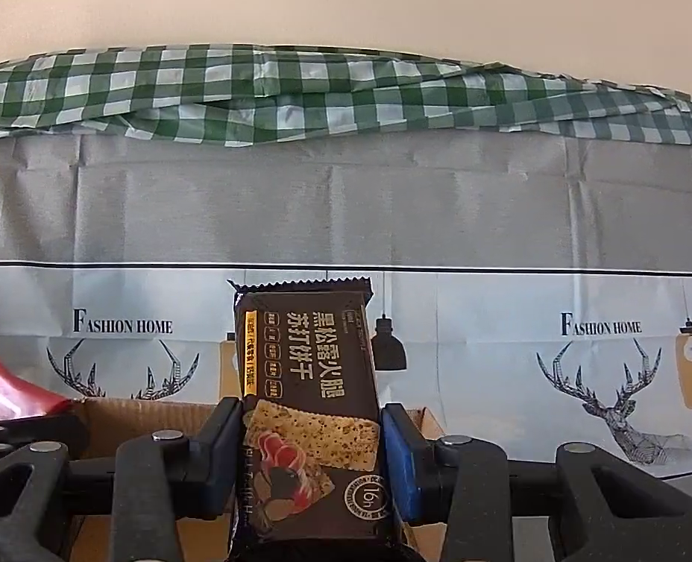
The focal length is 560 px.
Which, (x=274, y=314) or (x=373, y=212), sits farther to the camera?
(x=373, y=212)

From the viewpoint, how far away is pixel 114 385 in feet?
2.10

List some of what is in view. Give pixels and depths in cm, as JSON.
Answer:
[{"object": "dark brown rectangular cracker packet", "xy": [308, 417], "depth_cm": 12.4}]

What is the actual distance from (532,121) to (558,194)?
10.2 centimetres

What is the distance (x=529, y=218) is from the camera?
69.6cm

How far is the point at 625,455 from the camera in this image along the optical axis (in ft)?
1.85

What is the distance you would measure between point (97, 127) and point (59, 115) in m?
0.06

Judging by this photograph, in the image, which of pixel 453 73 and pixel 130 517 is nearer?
pixel 130 517

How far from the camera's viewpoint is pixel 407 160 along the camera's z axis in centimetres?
68.5

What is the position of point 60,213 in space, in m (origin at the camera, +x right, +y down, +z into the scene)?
(-0.358, -0.086, 0.632)

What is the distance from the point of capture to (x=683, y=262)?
28.01 inches

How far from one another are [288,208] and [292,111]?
0.12 metres

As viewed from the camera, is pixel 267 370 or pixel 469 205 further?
pixel 469 205

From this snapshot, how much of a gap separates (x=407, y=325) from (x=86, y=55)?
1.855 ft

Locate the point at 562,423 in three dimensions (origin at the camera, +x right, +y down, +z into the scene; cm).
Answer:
(26.7, 17.3, 63.0)

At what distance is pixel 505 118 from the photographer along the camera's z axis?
0.69 metres

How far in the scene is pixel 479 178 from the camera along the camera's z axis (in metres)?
0.69

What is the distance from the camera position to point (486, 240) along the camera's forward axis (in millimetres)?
691
